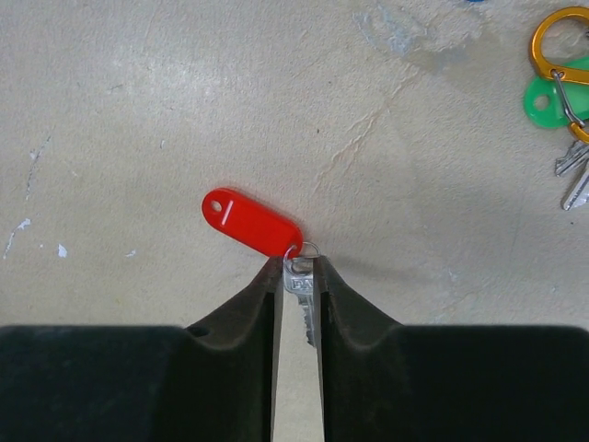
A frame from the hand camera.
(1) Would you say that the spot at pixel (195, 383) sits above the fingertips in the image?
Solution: No.
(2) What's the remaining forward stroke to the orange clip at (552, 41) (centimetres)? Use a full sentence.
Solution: In the pointing direction, the distance still to close between the jaws and the orange clip at (552, 41) is 5.2 centimeters.
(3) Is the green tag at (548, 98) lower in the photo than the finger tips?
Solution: No.
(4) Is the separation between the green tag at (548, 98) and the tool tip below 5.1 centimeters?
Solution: no
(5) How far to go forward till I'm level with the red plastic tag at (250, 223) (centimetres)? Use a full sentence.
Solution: Ignoring sideways offset, the red plastic tag at (250, 223) is ahead of the fingertips along the gripper's pointing direction by 2.0 centimeters.
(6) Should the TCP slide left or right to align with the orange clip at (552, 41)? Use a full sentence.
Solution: From the hand's current position, the orange clip at (552, 41) is to the right.
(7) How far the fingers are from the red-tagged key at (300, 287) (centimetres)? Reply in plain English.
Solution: Distance from the fingertips to the red-tagged key at (300, 287): 2.0 centimeters.
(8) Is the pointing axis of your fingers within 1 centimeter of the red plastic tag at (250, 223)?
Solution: no
